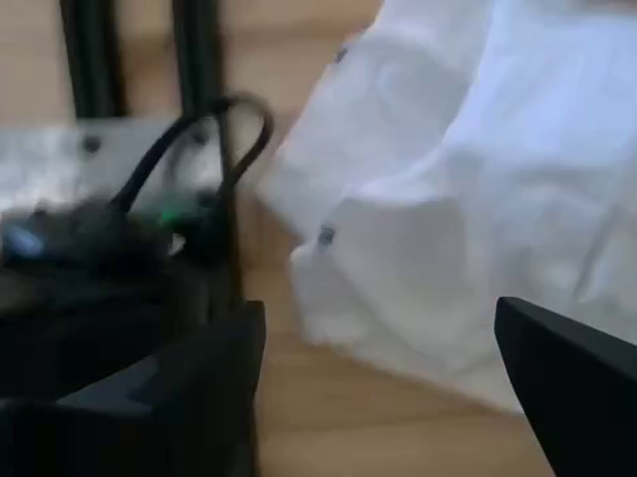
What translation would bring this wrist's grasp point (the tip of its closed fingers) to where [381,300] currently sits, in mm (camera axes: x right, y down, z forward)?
(26, 19, 164)

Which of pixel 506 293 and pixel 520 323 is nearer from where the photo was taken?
pixel 520 323

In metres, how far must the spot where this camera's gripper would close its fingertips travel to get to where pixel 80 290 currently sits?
0.078

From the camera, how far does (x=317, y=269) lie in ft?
0.884

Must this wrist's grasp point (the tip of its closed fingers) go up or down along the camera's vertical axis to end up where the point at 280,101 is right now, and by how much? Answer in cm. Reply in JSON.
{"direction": "up", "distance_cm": 10.0}

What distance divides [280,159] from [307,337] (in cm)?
11.4

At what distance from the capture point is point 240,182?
0.258 metres

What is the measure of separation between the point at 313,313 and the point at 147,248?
14.0 cm

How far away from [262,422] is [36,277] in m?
0.202

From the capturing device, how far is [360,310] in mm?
274

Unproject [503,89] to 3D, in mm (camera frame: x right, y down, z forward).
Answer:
(107, -87, 245)

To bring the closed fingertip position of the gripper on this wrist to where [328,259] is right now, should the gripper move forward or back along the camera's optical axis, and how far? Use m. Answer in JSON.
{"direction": "forward", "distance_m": 0.160}

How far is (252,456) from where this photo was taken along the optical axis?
284mm

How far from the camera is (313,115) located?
0.254m

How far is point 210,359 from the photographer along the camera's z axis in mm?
76

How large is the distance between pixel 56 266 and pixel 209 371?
0.257 feet

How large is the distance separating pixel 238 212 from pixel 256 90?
0.237 feet

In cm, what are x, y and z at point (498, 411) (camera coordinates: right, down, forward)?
(12.2, 11.8, 28.4)

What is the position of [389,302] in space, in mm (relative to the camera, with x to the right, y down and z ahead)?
(45, 41, 273)

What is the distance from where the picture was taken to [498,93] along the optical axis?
24.5cm

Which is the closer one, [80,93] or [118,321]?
[118,321]

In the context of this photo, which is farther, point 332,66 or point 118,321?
point 332,66

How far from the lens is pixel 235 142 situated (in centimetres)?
25.1

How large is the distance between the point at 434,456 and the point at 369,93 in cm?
24.5

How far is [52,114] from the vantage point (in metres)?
0.244
